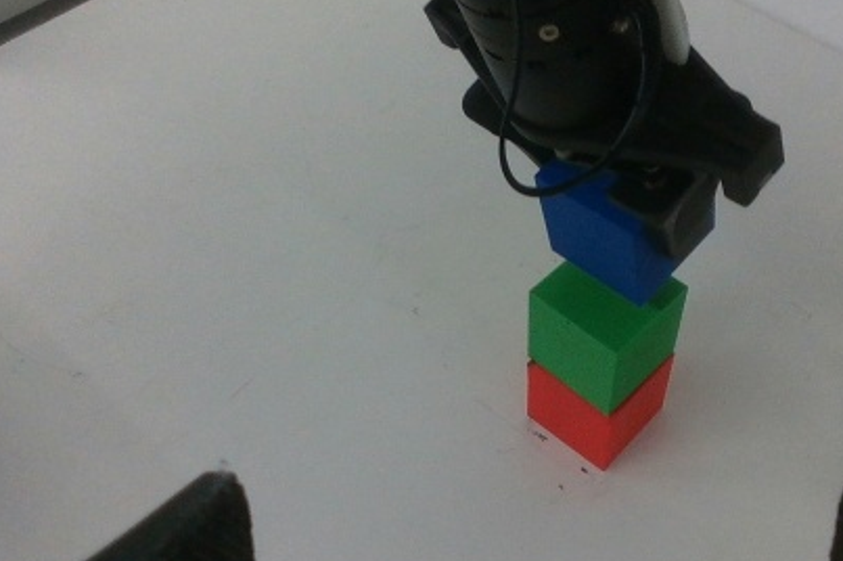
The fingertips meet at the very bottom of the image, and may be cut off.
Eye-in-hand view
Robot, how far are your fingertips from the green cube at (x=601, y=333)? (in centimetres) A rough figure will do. The straight-line distance between the gripper tips and the green cube at (x=601, y=333) is 28 centimeters.
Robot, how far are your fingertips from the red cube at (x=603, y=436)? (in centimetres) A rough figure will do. The straight-line distance between the gripper tips and the red cube at (x=603, y=436) is 34 centimeters.
